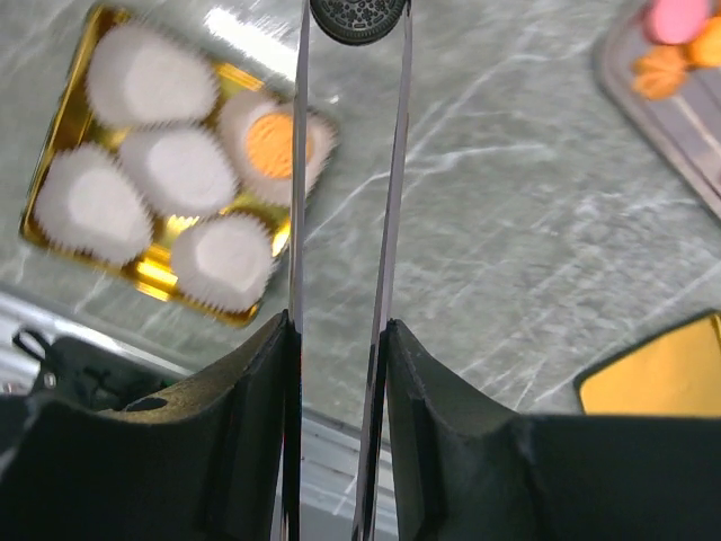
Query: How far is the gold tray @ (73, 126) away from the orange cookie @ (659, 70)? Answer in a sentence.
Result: Measured in 3D, the distance from the gold tray @ (73, 126) to the orange cookie @ (659, 70) is 0.451 m.
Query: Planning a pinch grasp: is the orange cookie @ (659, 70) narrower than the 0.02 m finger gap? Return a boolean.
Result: false
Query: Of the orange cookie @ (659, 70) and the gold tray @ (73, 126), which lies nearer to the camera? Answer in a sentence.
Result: Between the gold tray @ (73, 126) and the orange cookie @ (659, 70), the nearer to the camera turns out to be the gold tray.
